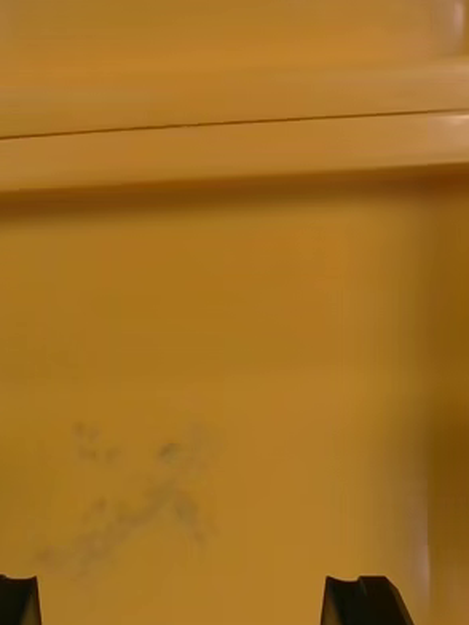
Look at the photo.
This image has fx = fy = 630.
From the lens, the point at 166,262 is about 25.3 cm away.
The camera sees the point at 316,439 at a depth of 27.5 cm.
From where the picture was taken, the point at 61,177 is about 18.1 cm away.
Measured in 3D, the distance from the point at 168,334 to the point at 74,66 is 11.2 cm.
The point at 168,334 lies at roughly 26.0 cm from the camera.
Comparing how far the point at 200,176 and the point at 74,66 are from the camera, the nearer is the point at 200,176.
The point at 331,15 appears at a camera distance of 23.8 cm.
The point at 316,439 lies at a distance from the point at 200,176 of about 13.8 cm.
